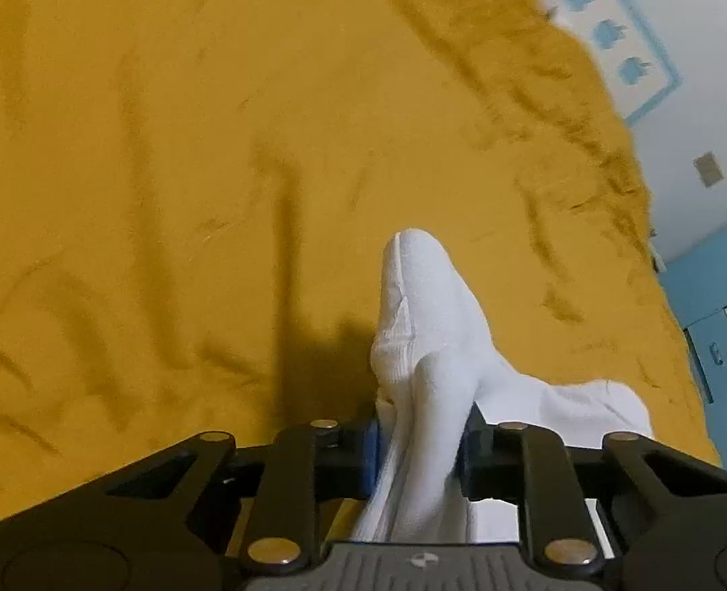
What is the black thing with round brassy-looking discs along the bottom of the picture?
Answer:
The robot's gripper
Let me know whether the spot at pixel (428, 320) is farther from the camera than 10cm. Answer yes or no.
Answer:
yes
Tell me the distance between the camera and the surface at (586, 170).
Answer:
around 90.8cm
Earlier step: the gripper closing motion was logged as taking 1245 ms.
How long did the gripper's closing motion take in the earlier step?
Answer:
1245 ms
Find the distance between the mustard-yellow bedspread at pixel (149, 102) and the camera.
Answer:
around 20.7cm
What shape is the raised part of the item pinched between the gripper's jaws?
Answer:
A rounded peak
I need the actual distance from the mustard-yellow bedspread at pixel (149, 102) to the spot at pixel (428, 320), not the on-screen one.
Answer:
around 16.2cm
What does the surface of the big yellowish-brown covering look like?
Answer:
It is rumpled, with soft creases and folds running across it.
